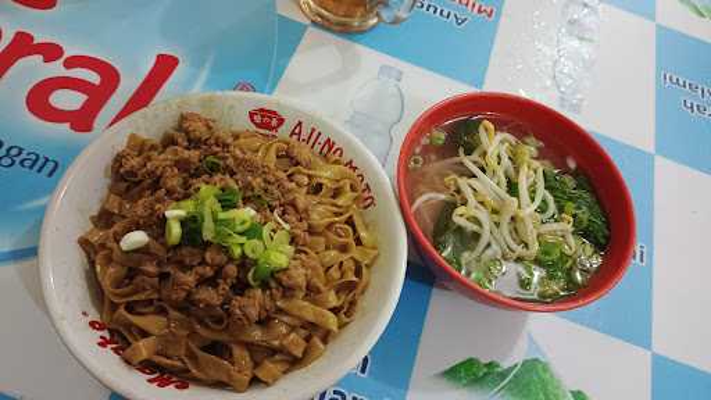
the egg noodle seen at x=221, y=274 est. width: 0.138 m
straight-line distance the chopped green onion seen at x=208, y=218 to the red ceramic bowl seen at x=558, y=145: 0.225 m
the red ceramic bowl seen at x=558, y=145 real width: 0.116 m
